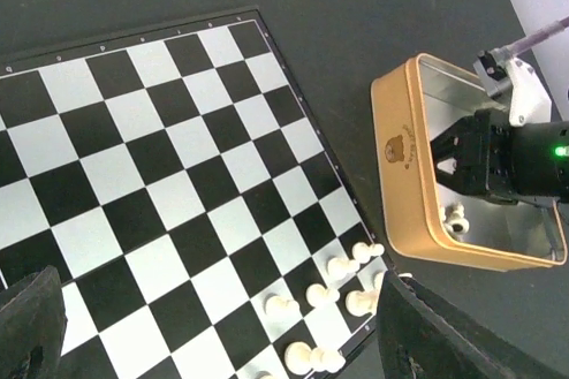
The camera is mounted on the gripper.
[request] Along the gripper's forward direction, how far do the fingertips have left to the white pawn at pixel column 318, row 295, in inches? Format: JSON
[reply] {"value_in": 6.6}
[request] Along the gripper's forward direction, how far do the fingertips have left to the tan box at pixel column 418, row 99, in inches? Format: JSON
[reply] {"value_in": 12.1}
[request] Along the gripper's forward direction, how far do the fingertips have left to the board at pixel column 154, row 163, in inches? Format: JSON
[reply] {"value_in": 7.5}
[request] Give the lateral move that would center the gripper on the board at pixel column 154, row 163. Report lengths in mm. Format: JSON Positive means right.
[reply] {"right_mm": -46}
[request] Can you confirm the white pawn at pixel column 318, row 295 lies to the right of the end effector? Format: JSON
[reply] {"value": true}
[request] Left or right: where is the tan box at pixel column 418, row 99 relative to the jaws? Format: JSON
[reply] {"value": "right"}
